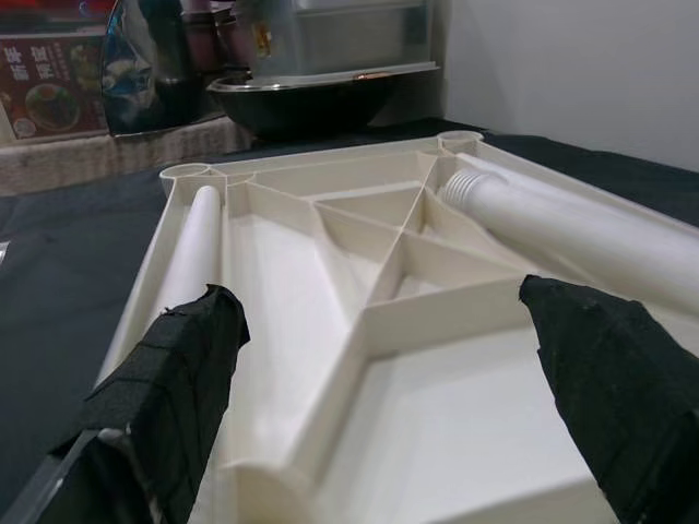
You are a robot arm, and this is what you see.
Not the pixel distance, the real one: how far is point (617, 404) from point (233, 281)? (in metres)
Measured in 3D, the distance from point (617, 404) to point (233, 281) is 0.244 metres.
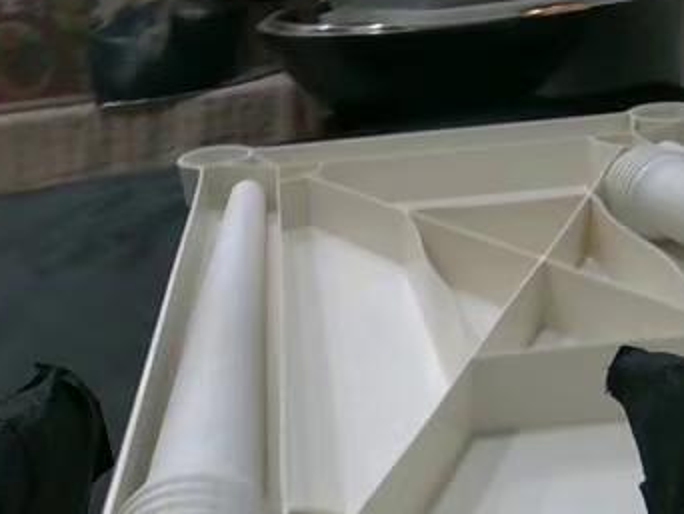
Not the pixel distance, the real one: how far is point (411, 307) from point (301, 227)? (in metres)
Measured in 3D, the distance from point (411, 307) to point (301, 227) is 0.139 metres.
